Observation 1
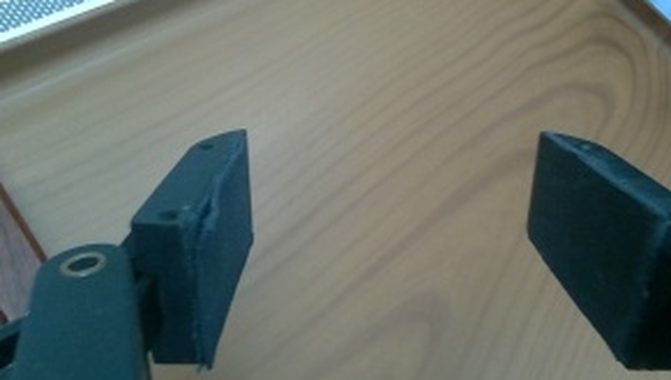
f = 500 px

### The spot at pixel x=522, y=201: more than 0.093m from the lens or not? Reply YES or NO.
YES

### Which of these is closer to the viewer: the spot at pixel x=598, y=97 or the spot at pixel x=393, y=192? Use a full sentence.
In the depth comparison of the spot at pixel x=598, y=97 and the spot at pixel x=393, y=192, the closer one is the spot at pixel x=393, y=192.

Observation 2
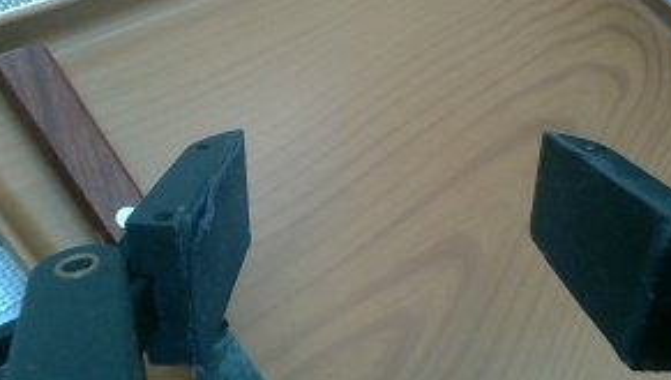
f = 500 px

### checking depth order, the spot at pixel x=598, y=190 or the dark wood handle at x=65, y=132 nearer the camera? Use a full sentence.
Of the dark wood handle at x=65, y=132 and the spot at pixel x=598, y=190, the one nearer the lens is the spot at pixel x=598, y=190.

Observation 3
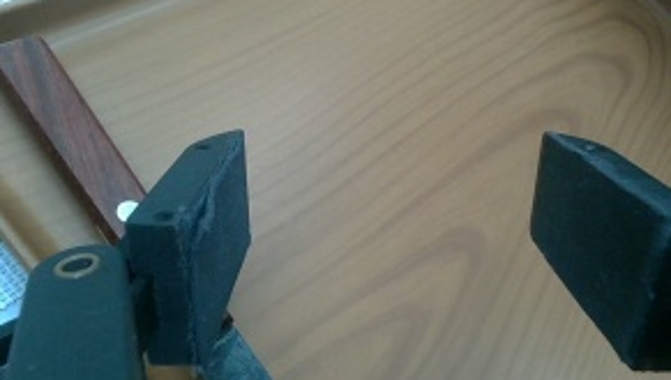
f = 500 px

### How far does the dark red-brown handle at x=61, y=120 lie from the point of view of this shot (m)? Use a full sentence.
Seen from the camera, the dark red-brown handle at x=61, y=120 lies at a depth of 0.131m.

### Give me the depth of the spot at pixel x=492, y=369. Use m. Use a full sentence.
From the viewpoint of this photo, the spot at pixel x=492, y=369 is 0.157m away.

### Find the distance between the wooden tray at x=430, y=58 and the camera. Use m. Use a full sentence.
The z-distance from the camera to the wooden tray at x=430, y=58 is 0.212m.

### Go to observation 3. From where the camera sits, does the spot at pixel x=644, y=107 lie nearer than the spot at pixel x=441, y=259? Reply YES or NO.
NO

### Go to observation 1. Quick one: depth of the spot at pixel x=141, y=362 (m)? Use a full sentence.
In camera coordinates, the spot at pixel x=141, y=362 has a depth of 0.055m.

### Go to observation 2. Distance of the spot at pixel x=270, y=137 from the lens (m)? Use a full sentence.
Along the camera's viewing axis, the spot at pixel x=270, y=137 is 0.169m out.

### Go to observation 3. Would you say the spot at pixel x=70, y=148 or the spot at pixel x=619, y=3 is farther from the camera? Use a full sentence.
Of the spot at pixel x=70, y=148 and the spot at pixel x=619, y=3, the one sitting further away is the spot at pixel x=619, y=3.

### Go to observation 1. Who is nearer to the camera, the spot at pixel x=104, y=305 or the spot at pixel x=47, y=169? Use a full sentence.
For the spot at pixel x=104, y=305 versus the spot at pixel x=47, y=169, closer to the camera is the spot at pixel x=104, y=305.

